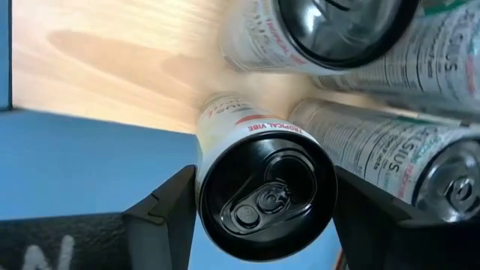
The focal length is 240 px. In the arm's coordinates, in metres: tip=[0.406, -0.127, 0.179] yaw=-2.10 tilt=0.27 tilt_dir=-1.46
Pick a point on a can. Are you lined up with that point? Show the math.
Can: pixel (258, 190)
Spot straight below the gripper: (265, 177)
Error right in the image ≈ -0.009 m
Error up in the image ≈ 0.003 m
Image right, in the arm's axes = (cos(yaw), sin(yaw)) = (cos(-2.10), sin(-2.10)) = (-0.505, -0.863)
Image up, in the arm's axes = (-sin(yaw), cos(yaw)) = (0.863, -0.505)
Move = error right * image right + error up * image up = -0.009 * (-0.505, -0.863) + 0.003 * (0.863, -0.505) = (0.007, 0.006) m
Target = tip + move = (0.406, -0.127) + (0.007, 0.006) = (0.413, -0.121) m
Distance to move = sqrt(0.007^2 + 0.006^2) = 0.009 m
Lined up (within 0.02 m)? 0.009 < 0.02, so yes
